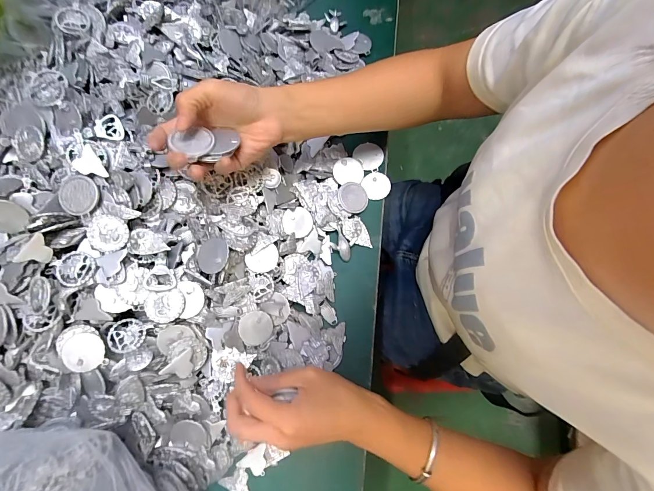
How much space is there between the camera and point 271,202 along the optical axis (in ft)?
1.289

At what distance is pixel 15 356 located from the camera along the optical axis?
326 millimetres

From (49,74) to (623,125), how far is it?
1.660ft

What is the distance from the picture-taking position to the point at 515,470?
312 millimetres

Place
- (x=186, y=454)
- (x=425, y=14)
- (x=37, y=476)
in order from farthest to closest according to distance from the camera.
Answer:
(x=425, y=14), (x=186, y=454), (x=37, y=476)

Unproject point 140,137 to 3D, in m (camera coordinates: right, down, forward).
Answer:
(-0.201, -0.116, 0.356)

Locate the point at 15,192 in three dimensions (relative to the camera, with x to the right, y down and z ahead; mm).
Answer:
(-305, -52, 323)

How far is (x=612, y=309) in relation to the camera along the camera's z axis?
0.187 m

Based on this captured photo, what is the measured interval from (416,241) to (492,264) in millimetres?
254

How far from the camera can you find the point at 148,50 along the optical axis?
1.300ft

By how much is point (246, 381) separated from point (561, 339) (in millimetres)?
241

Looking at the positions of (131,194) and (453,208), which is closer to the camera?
(131,194)

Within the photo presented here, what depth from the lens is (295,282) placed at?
0.392 metres

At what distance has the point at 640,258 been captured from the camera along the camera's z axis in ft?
0.569

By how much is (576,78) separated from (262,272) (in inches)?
12.48

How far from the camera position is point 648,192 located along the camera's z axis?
17.5 cm

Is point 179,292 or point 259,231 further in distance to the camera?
point 259,231

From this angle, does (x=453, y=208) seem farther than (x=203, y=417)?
Yes

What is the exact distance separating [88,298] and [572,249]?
40.3 cm

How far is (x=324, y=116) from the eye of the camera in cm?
34.7

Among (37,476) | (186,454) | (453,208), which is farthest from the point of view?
(453,208)

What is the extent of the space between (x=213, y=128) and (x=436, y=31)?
1.605 meters

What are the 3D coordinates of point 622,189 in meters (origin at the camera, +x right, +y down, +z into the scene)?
(0.166, -0.031, 0.186)
